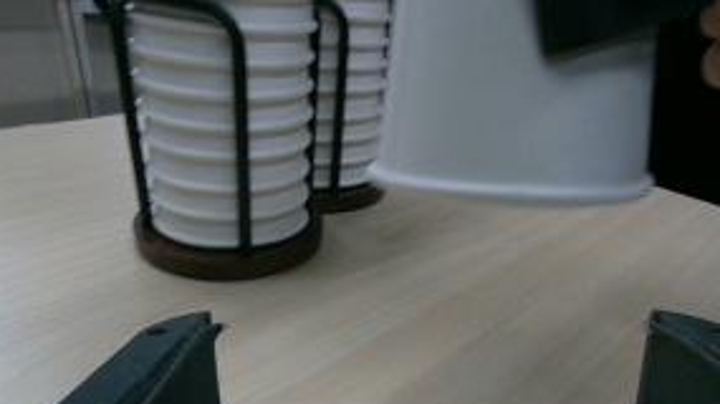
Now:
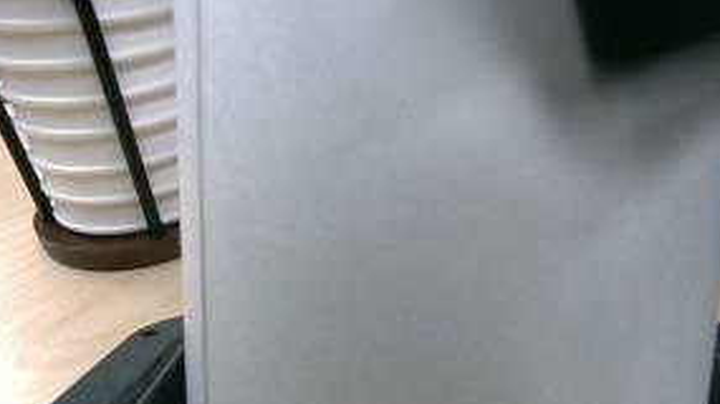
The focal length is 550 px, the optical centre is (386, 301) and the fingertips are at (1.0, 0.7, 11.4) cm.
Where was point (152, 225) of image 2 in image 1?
[243, 245]
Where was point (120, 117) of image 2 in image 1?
[242, 146]
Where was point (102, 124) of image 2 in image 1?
[224, 150]
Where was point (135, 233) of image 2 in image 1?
[226, 249]
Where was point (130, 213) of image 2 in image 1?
[226, 231]
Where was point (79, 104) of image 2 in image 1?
[208, 130]
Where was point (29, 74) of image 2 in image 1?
[169, 98]
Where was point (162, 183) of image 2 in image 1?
[261, 209]
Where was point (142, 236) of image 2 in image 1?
[232, 253]
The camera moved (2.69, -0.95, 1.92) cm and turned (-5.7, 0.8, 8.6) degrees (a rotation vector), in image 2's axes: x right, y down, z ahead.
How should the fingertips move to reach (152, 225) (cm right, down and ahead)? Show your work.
Same point in image 1: (243, 245)
Lens distortion: small
Corrected for the turn = (243, 245) rotated by (5.7, -0.8, -8.6) degrees = (222, 212)
Disparity in x = 222 - 152 = 70 px
Pixels from centre = 222 - 386 = -164 px
Depth = (focal length * move right - pixels from centre * move ahead) / disparity = (550 * 2.69 - (-164) * 1.92) / 70 = (1479.5 - (-314.88)) / 70 = 1794.38 / 70 = 25.6 cm
Right of the camera = (x - centre x) * depth / focal length = (152 - 386) * 25.6 / 550 = -10.9 cm
Down from the camera = (y - centre y) * depth / focal length = (225 - 301) * 25.6 / 550 = -3.5 cm
Offset = (right, down, depth) - fingertips = (-10.9, -3.5, 25.6) - (1.0, 0.7, 11.4) = (-11.9, -4.2, 14.2) cm
Between the fingers? no
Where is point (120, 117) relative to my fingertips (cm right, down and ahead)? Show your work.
Same point in image 1: (242, 146)
Lens distortion: small
Corrected for the turn = (242, 146) rotated by (5.7, -0.8, -8.6) degrees = (202, 110)
Disparity in x = 202 - 120 = 82 px
Pixels from centre = 202 - 386 = -184 px
Depth = (focal length * move right - pixels from centre * move ahead) / disparity = (550 * 2.69 - (-184) * 1.92) / 82 = (1479.5 - (-353.28)) / 82 = 1832.78 / 82 = 22.4 cm
Right of the camera = (x - centre x) * depth / focal length = (120 - 386) * 22.4 / 550 = -10.8 cm
Down from the camera = (y - centre y) * depth / focal length = (117 - 301) * 22.4 / 550 = -7.5 cm
Offset = (right, down, depth) - fingertips = (-10.8, -7.5, 22.4) - (1.0, 0.7, 11.4) = (-11.8, -8.2, 11.0) cm
Between the fingers? no
